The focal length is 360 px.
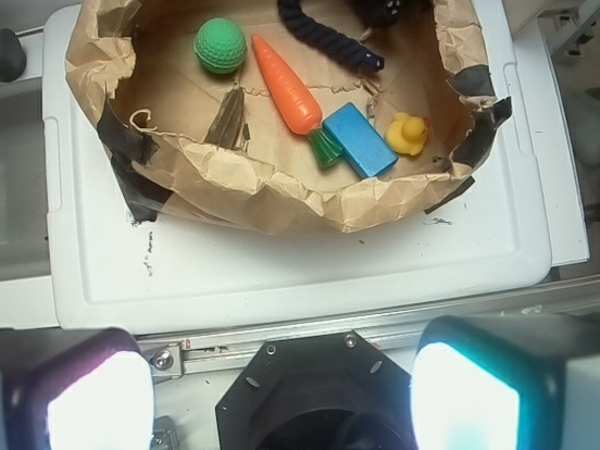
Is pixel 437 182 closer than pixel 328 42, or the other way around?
pixel 437 182

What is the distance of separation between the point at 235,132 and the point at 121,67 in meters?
0.109

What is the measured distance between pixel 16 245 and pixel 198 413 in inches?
8.50

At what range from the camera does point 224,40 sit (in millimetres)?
275

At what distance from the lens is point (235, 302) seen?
0.295m

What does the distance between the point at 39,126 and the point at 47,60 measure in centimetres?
6.3

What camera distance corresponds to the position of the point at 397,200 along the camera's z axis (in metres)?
0.207

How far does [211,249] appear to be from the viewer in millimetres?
297

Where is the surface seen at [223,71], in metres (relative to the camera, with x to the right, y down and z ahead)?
(-0.062, -0.127, 0.288)

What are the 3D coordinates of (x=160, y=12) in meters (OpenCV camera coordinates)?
(-0.126, -0.194, 0.308)

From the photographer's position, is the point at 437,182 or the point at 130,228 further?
the point at 130,228

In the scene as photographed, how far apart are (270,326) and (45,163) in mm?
245

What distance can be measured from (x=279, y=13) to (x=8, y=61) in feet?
0.825

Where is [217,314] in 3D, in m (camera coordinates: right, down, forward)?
(-0.067, 0.074, 0.293)

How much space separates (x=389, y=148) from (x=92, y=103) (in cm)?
21.1

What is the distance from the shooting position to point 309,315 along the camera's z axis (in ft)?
0.981

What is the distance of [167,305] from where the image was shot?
290 mm

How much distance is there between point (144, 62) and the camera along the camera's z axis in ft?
1.003

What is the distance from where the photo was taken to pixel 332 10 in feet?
1.053

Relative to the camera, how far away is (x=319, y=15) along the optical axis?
0.321 meters

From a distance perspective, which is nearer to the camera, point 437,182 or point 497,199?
point 437,182
